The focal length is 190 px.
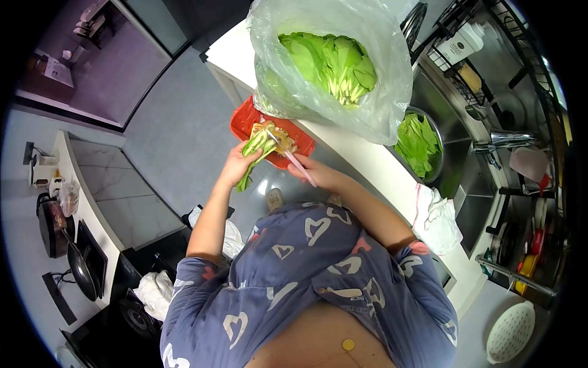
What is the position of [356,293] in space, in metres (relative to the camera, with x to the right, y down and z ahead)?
(0.076, 0.120, 0.184)

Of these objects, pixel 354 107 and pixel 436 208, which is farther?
pixel 436 208

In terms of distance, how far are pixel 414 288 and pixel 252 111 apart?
65.4 cm

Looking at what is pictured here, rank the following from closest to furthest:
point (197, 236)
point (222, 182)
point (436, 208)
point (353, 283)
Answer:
point (353, 283)
point (197, 236)
point (222, 182)
point (436, 208)

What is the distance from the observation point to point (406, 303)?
17.3cm

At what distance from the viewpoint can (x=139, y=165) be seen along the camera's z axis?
130.9cm

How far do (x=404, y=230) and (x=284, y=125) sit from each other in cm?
57.5

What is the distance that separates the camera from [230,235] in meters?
1.328

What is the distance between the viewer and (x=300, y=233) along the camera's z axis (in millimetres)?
359

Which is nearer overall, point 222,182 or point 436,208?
point 222,182

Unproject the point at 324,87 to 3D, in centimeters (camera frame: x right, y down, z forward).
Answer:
(7.6, -22.6, 37.1)

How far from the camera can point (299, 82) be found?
0.235m

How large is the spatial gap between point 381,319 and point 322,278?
0.102 meters

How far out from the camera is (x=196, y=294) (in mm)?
227

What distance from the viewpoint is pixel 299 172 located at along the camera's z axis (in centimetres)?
40.8

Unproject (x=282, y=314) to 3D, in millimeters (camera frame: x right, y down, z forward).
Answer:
(-9, 143, 182)

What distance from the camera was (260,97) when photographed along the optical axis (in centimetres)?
42.5

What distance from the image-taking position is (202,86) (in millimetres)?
1103

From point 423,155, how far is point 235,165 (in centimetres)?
74.0

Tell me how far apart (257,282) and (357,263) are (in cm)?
14.8

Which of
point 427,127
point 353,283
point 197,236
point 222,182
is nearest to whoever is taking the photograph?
point 353,283

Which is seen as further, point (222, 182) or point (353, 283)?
point (222, 182)

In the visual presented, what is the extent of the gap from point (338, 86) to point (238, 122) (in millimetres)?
361
